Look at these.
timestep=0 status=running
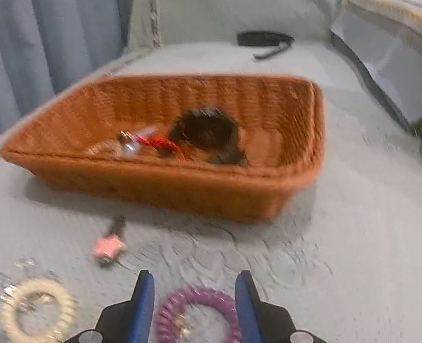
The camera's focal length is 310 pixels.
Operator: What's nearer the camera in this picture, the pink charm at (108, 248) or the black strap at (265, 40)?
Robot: the pink charm
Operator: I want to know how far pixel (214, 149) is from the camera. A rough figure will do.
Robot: approximately 27 centimetres
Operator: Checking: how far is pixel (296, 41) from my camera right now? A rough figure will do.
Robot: approximately 94 centimetres
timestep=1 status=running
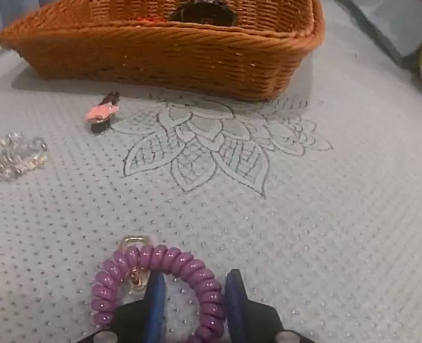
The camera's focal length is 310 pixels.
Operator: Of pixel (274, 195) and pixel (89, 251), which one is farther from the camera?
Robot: pixel (274, 195)
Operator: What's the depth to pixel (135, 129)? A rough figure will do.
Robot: approximately 20 centimetres
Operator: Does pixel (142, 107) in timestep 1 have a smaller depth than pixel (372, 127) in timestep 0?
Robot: yes
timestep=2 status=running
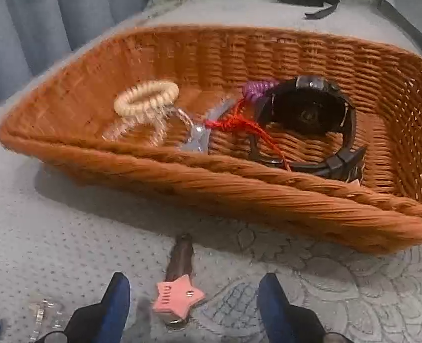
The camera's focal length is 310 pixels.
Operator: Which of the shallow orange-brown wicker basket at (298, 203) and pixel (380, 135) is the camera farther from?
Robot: pixel (380, 135)
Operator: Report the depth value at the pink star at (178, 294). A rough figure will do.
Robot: approximately 13 centimetres
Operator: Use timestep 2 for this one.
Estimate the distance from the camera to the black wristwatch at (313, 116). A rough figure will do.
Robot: approximately 18 centimetres
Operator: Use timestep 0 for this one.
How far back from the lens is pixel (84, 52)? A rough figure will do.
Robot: approximately 88 centimetres
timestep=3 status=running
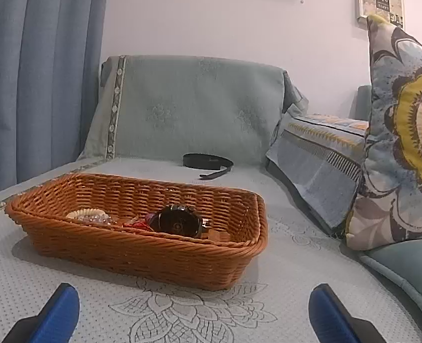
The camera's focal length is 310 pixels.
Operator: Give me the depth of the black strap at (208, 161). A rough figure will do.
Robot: approximately 112 centimetres
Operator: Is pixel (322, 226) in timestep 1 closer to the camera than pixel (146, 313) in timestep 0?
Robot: no
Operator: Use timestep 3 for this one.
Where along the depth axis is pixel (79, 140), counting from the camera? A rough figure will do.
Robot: approximately 129 centimetres
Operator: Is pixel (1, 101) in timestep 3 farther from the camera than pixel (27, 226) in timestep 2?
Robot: yes
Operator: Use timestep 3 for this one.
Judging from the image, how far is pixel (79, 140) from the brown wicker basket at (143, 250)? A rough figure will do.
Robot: approximately 116 centimetres
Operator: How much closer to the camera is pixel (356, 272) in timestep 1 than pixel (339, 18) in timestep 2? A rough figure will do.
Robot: 45 centimetres
